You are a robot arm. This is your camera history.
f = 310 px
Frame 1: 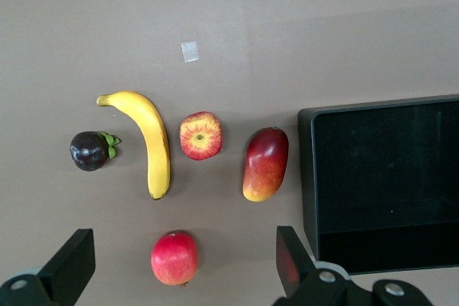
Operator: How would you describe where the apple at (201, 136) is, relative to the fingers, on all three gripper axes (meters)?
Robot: Right 0.002 metres; up 0.010 metres; forward 0.288 metres
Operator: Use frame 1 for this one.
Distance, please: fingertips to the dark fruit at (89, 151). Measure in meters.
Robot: Roughly 0.343 metres
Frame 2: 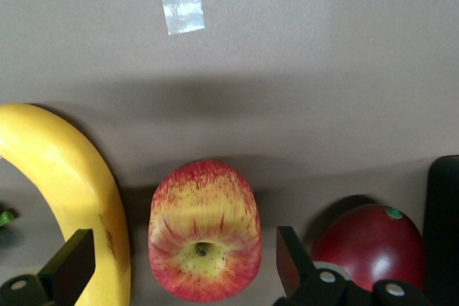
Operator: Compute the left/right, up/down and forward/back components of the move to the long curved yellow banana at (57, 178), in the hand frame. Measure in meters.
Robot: Left 0.076 metres; up 0.026 metres; forward 0.016 metres
